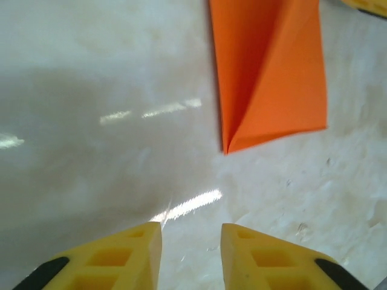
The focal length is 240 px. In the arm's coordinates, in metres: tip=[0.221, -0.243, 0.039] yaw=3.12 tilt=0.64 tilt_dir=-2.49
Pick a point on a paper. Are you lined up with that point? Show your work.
Paper: pixel (266, 72)
Going straight down, the gripper lands at: (160, 210)
Gap right in the picture ~ 0.067 m
Gap up in the picture ~ 0.075 m
Picture right, in the arm's axes = (cos(yaw), sin(yaw)) = (cos(3.12), sin(3.12)) = (-1.000, 0.022)
Picture up, in the arm's axes = (-sin(yaw), cos(yaw)) = (-0.022, -1.000)
Move = gap right * picture right + gap up * picture up = 0.067 * (-1.000, 0.022) + 0.075 * (-0.022, -1.000) = (-0.069, -0.074) m
Target = tip + move = (0.221, -0.243) + (-0.069, -0.074) = (0.152, -0.317) m
Length of the move = sqrt((-0.069)**2 + (-0.074)**2) = 0.101 m
Lined up (within 0.02 m)? 0.101 >= 0.02, so no
